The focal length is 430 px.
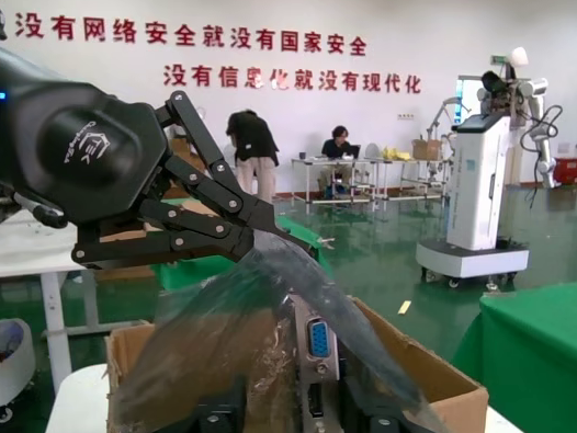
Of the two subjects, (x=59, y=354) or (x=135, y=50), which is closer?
(x=59, y=354)

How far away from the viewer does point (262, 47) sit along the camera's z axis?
19.132 feet

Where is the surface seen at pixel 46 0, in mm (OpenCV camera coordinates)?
(-2916, -2609, 5097)

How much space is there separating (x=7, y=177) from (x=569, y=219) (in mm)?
5938

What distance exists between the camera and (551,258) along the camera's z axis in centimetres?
371.1

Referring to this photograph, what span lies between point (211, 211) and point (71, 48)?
19.871 feet

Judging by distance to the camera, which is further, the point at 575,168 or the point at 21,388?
the point at 575,168

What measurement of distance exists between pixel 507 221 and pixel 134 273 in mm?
4136

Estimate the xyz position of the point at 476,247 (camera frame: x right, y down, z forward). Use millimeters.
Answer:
(1309, 216, 3033)

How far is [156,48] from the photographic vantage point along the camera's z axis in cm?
553.4

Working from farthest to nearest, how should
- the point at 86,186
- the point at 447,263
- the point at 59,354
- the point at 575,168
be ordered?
the point at 575,168
the point at 447,263
the point at 59,354
the point at 86,186

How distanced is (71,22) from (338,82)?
138.66 inches

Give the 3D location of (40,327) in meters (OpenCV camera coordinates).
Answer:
(-1.491, 0.665, 2.485)

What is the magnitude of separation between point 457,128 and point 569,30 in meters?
5.36

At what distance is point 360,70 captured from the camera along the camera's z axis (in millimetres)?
6163

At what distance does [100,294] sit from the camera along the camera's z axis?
9.642 feet

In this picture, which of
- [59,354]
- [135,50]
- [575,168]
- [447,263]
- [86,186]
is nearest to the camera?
[86,186]

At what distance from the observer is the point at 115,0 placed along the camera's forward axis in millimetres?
5303

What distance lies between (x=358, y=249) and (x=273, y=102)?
9.325 ft

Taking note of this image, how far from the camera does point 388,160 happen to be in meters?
5.93

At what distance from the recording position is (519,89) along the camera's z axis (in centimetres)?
292.8

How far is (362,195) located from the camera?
6.01 metres

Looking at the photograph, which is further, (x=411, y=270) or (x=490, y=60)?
(x=490, y=60)
